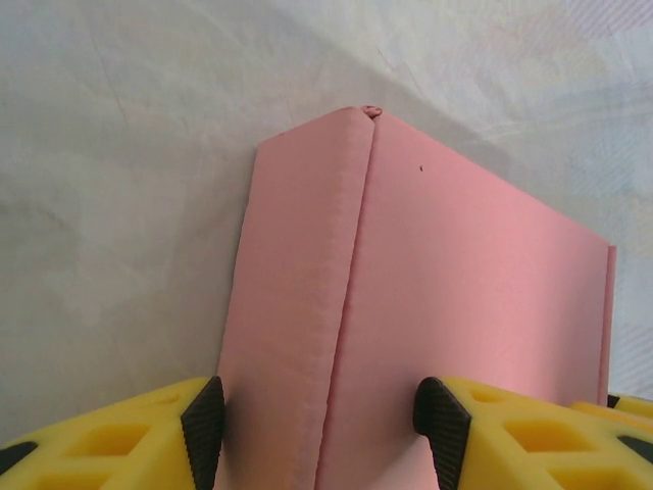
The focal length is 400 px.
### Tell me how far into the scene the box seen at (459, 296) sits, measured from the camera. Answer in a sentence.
The camera sees the box seen at (459, 296) at a depth of 96 mm.

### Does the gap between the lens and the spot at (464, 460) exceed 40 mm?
Yep.

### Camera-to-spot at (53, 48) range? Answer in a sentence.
As far as I can tell, the spot at (53, 48) is 78 mm from the camera.

